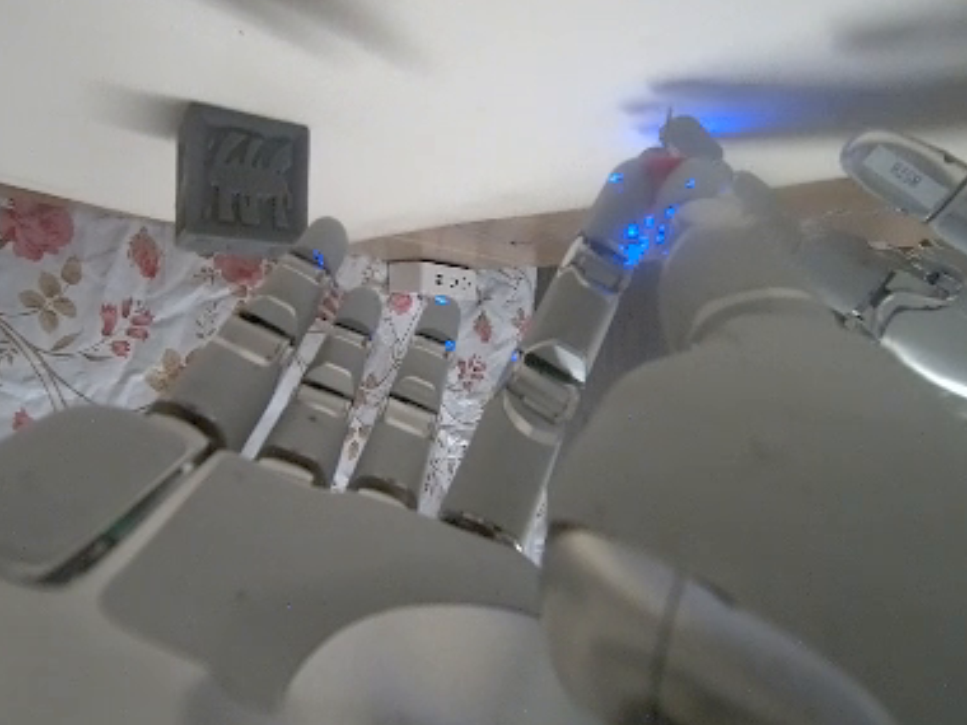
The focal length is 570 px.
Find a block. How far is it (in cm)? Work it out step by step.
Pixel: (243, 151)
Endpoints: (179, 178), (307, 183)
Span in pixels = √((307 − 179)² + (183 − 178)²) = 128 px
Real span ≈ 5.6 cm
Distance from the camera = focal length × real span ÷ span in pixels = 570 × 5.6 ÷ 128 = 24.9 cm
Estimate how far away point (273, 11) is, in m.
0.176
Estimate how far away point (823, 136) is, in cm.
26.8
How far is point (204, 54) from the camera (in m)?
0.205
